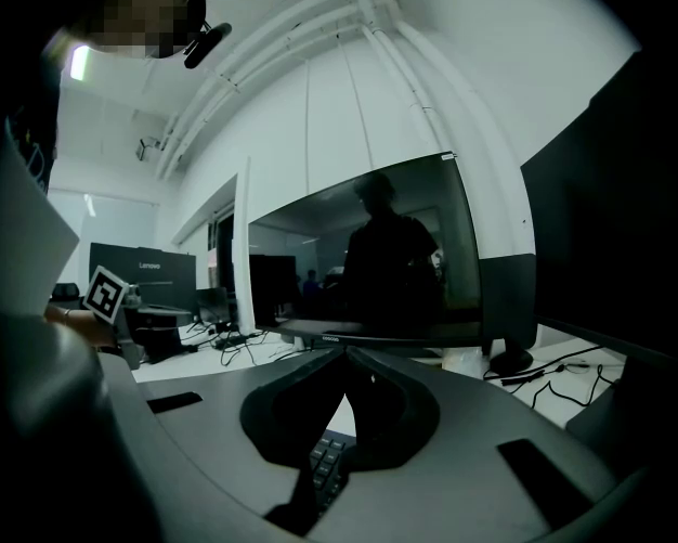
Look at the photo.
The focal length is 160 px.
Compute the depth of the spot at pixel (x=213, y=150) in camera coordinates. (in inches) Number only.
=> 48.3
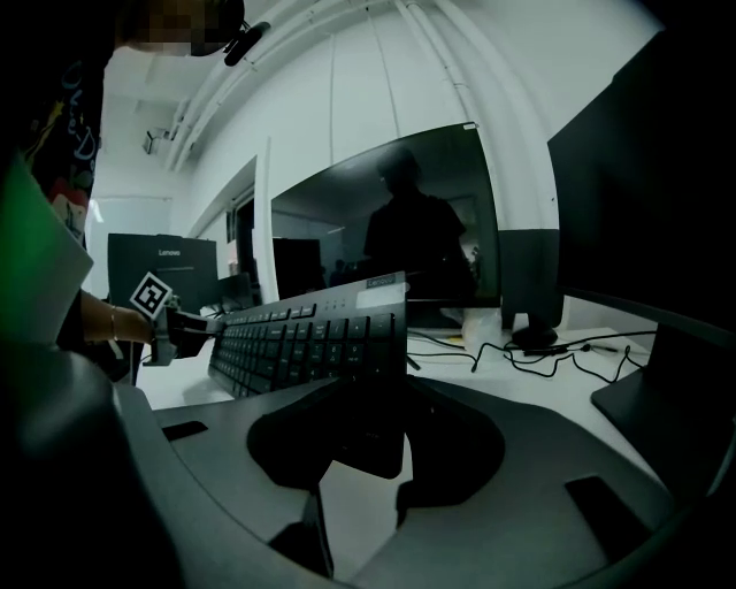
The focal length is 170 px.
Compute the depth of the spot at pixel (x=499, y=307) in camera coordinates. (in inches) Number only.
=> 10.7
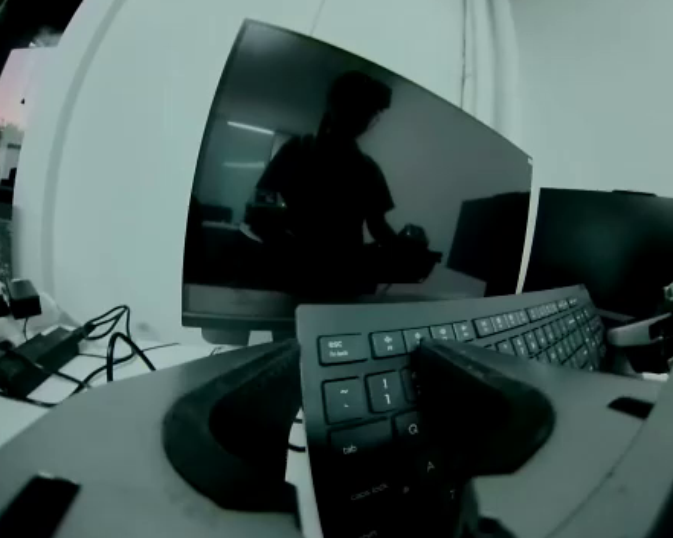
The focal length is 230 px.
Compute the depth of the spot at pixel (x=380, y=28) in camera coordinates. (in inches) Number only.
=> 16.3
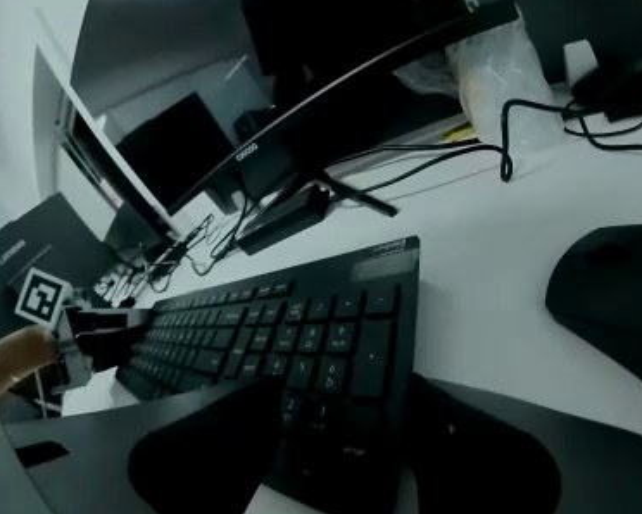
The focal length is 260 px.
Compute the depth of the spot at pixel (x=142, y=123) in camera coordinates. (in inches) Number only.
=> 13.9
